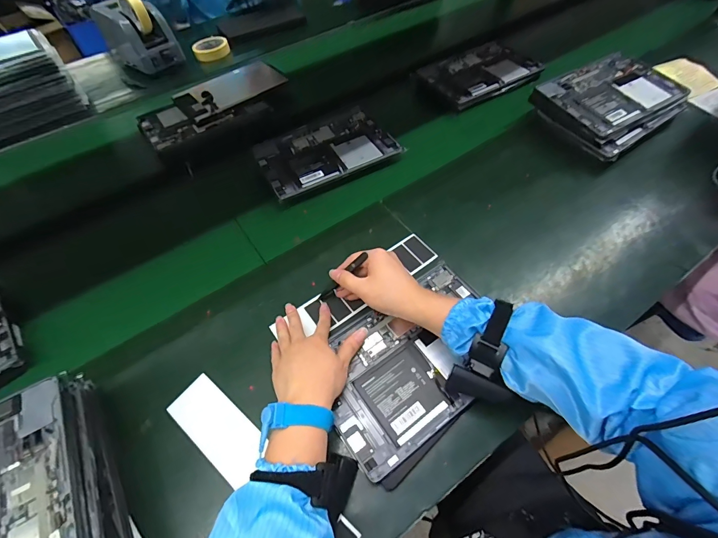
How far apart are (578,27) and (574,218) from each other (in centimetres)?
105.3

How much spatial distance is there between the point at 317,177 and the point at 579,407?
50.6cm

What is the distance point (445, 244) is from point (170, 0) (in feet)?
3.546

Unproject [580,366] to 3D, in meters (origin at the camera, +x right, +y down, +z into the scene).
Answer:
(0.206, 0.091, 0.328)

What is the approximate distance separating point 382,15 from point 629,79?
69.9 centimetres

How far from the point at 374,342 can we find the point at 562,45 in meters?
1.409

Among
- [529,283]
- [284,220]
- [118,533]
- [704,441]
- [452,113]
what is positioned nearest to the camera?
[704,441]

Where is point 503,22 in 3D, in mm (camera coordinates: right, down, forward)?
(535, -915, 1311)

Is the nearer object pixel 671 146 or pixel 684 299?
pixel 671 146

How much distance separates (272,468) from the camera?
31.7 centimetres

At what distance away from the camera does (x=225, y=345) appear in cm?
48.4

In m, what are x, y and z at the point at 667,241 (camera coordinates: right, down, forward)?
(0.491, -0.044, 0.562)

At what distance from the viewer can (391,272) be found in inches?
17.09

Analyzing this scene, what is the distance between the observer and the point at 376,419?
16.38 inches

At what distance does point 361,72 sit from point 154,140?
48.2cm

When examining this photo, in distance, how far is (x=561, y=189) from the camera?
0.631m

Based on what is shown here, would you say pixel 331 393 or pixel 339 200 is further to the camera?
pixel 339 200

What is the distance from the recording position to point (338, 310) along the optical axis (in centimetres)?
50.7

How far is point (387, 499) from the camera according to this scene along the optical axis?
15.15 inches

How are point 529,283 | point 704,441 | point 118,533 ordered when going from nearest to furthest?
point 704,441
point 118,533
point 529,283

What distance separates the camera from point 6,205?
2.811ft

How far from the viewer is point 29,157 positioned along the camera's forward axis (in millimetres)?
851

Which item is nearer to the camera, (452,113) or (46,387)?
(46,387)
